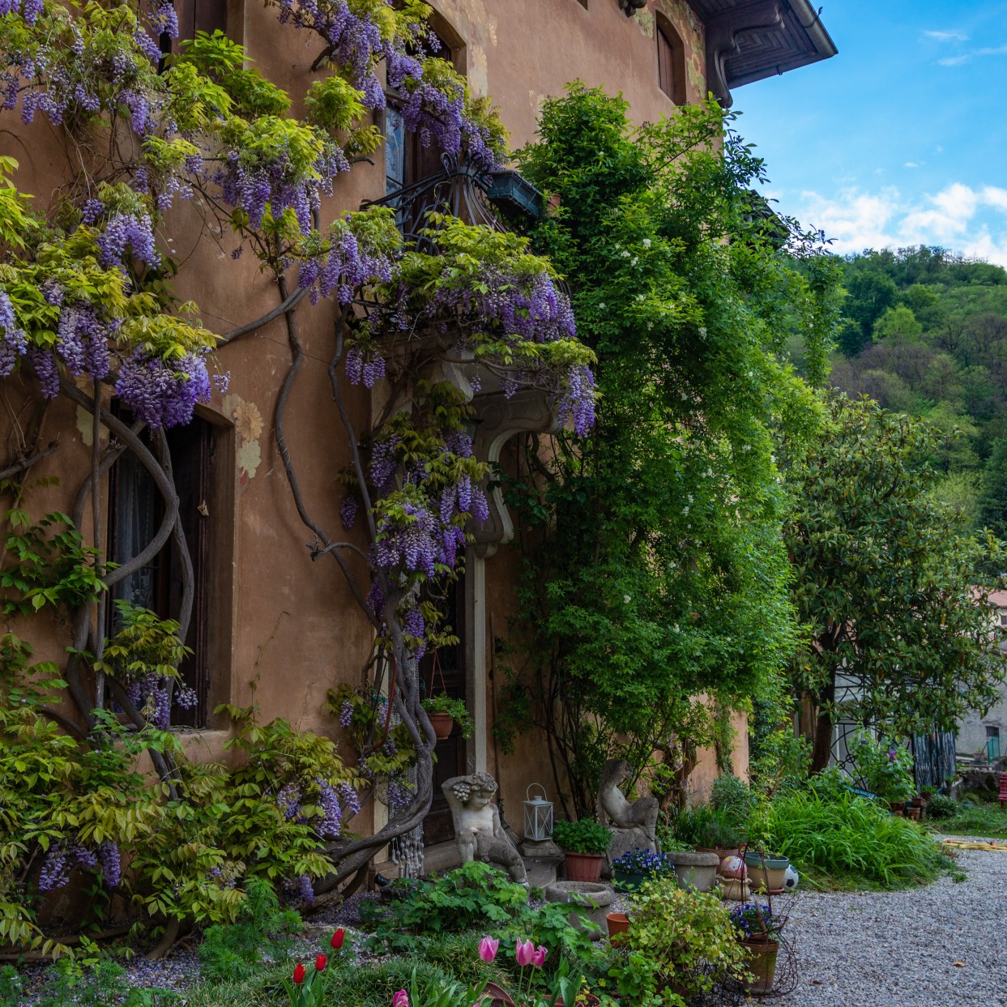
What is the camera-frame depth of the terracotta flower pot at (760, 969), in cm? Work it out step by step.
Opposite edges: (758, 936), (768, 994)
Actual size across the view ≈ 30.0 cm
Apparent size = sqrt((768 - 758)^2 + (994 - 936)^2) = 59 px
Focal length ≈ 980 px
Distance from the camera = focal length * actual size / apparent size = 980 * 30.0 / 59 = 498.3 cm
